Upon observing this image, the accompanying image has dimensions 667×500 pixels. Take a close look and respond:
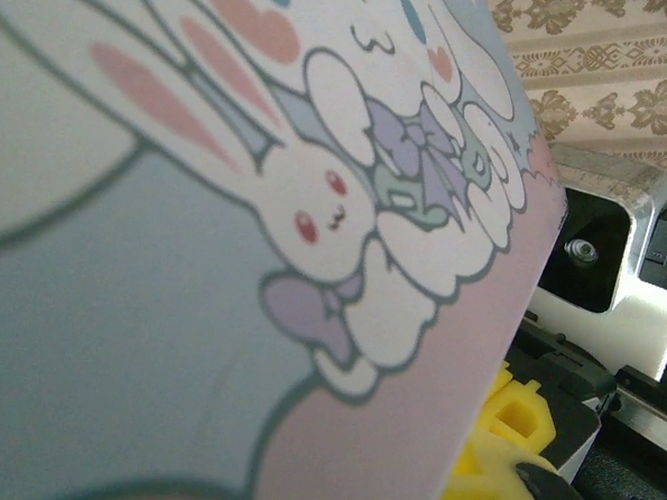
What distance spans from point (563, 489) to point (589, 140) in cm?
65.9

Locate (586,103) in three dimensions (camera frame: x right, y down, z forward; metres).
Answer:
(0.347, -0.200, 0.598)

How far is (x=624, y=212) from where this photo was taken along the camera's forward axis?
11.3 centimetres

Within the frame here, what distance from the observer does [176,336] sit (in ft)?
0.15

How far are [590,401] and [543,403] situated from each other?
0.60 inches

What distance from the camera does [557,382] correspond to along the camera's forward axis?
0.13 m

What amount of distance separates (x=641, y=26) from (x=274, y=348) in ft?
2.33

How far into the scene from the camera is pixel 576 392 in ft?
0.43

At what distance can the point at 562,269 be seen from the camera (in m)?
0.14

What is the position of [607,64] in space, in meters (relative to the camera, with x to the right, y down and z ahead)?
(0.364, -0.247, 0.581)

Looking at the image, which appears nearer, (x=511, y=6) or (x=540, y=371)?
(x=540, y=371)

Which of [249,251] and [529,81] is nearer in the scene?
[249,251]

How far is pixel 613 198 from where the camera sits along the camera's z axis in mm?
114

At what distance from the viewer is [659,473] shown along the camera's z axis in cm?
13.5

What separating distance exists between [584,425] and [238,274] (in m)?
0.12

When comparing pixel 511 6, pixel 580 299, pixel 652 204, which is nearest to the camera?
pixel 652 204

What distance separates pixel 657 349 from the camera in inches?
5.46

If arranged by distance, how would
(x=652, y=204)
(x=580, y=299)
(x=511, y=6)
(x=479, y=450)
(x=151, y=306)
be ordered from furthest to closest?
(x=511, y=6) → (x=580, y=299) → (x=652, y=204) → (x=479, y=450) → (x=151, y=306)

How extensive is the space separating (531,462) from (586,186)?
83mm

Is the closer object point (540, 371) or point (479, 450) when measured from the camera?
point (479, 450)

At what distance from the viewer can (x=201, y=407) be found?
0.05 meters

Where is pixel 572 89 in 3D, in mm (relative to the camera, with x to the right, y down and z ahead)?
(328, -221, 601)
